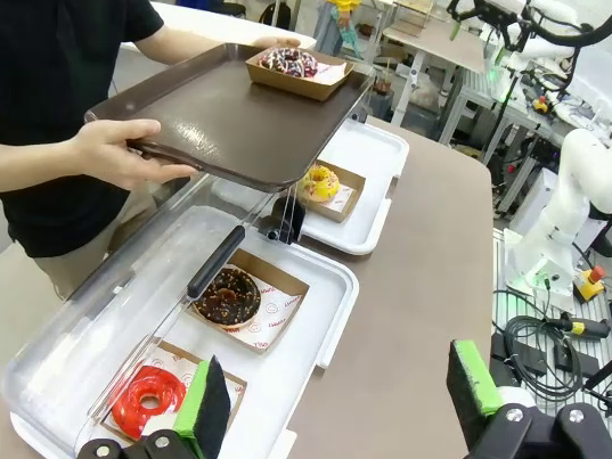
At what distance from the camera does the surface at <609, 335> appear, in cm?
About 87.7 cm

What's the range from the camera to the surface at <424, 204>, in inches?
About 33.5 in

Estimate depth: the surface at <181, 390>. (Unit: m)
About 0.435 m

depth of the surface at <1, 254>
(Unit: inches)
About 57.4 in

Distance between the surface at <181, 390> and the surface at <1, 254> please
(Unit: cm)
About 156.6 cm

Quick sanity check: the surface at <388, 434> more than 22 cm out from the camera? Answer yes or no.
Yes

